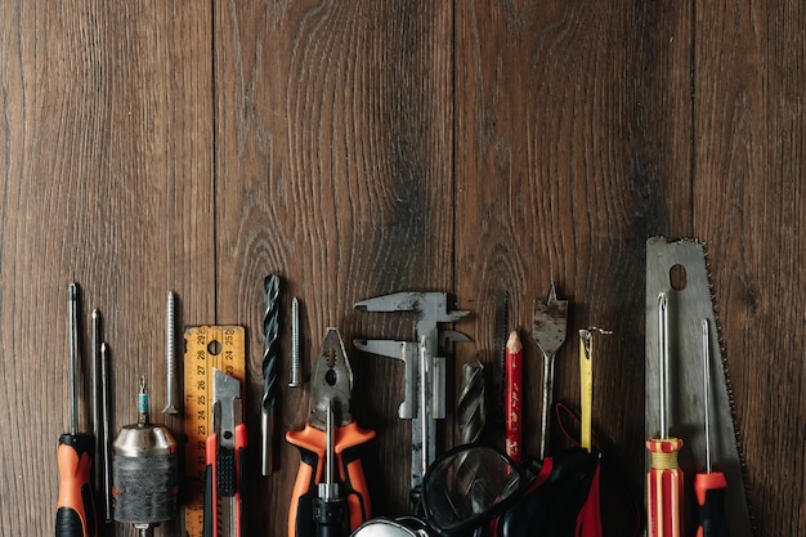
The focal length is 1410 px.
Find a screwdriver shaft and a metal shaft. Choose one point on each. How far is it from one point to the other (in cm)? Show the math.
Screwdriver shaft: pixel (74, 354), depth ≈ 95.2 cm
Metal shaft: pixel (97, 399), depth ≈ 95.4 cm
Offset in the image plane ≈ 3.4 cm
Depth offset = 95.4 - 95.2 = 0.2 cm
Distance = sqrt(offset in the image plane^2 + depth offset^2) = sqrt(3.4^2 + 0.2^2) = 3.4 cm
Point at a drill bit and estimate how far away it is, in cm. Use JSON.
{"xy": [268, 370], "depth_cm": 95.1}
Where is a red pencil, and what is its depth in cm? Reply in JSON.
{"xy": [514, 395], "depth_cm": 94.3}
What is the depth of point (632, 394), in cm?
96.0
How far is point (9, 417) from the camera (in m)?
0.959
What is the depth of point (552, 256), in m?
0.959
